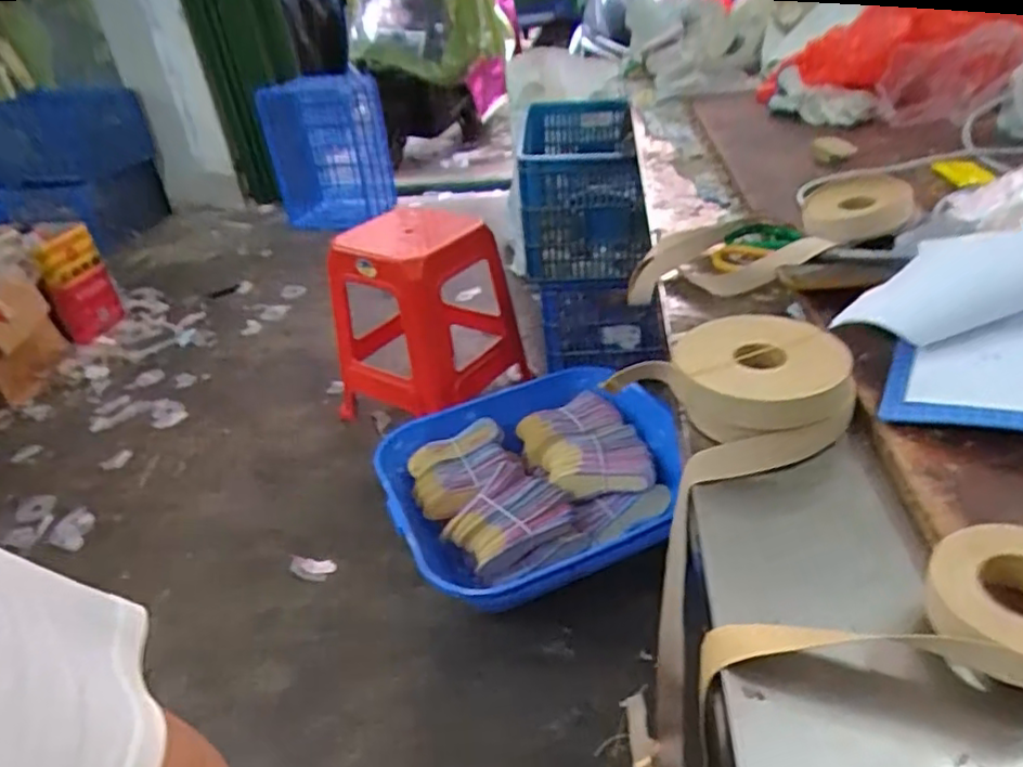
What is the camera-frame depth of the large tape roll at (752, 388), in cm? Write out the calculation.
Edge pixels: (671, 361), (854, 361)
True span across the line of sight ~ 14.0 cm
Span in pixels = 854 - 671 = 183 px
Focal length ~ 690 px
Distance from the camera = focal length * true span / span in pixels = 690 * 14.0 / 183 = 52.8 cm
